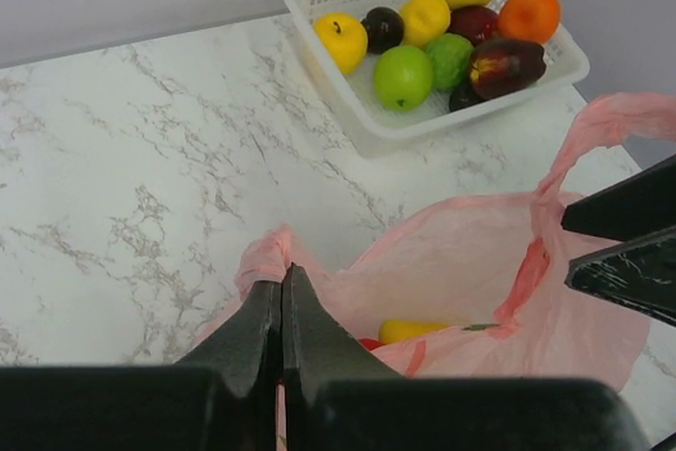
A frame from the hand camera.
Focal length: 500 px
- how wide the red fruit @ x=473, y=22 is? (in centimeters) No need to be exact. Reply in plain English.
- The width across the red fruit @ x=473, y=22 works out to 6 cm.
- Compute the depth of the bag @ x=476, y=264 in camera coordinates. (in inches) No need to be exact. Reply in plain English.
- Along the camera's viewing axis, the bag @ x=476, y=264 is 13 in out.
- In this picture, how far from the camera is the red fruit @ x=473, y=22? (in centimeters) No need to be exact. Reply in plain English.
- From the lens, the red fruit @ x=473, y=22 is about 69 cm away.
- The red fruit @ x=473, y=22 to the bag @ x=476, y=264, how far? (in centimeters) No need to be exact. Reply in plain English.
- In the real scene, the red fruit @ x=473, y=22 and the bag @ x=476, y=264 are separated by 49 cm, point to point.
